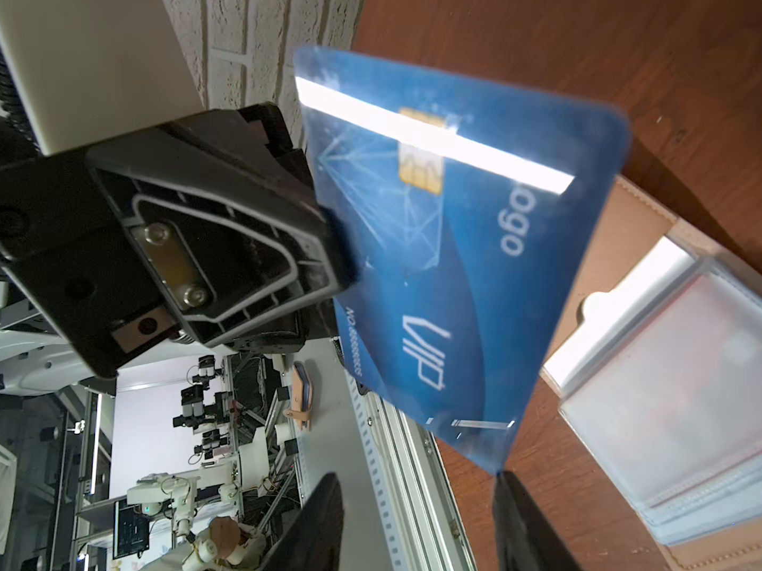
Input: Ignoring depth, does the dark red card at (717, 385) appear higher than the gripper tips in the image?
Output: Yes.
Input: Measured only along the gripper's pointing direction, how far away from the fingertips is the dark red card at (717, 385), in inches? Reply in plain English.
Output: The along-axis distance from the fingertips to the dark red card at (717, 385) works out to 1.8 in.
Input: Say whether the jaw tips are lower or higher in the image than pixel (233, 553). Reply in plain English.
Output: The jaw tips are higher in the image.
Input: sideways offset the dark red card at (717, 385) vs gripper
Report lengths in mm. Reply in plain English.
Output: The left-right offset of the dark red card at (717, 385) with respect to the end effector is 118 mm right.
